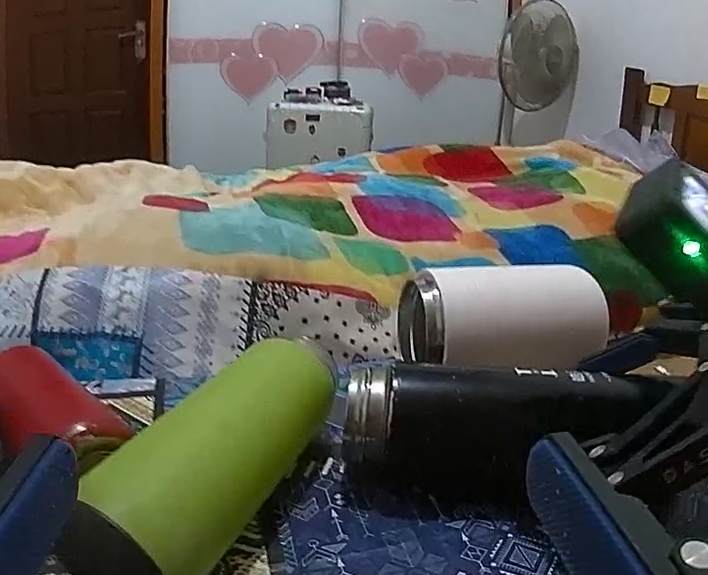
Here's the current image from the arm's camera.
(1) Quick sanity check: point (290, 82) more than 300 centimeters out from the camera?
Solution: No
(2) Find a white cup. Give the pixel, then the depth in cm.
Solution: (506, 310), 33.6 centimeters
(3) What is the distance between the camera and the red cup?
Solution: 23.1 centimeters
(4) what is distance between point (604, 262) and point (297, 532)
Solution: 74.0 centimeters
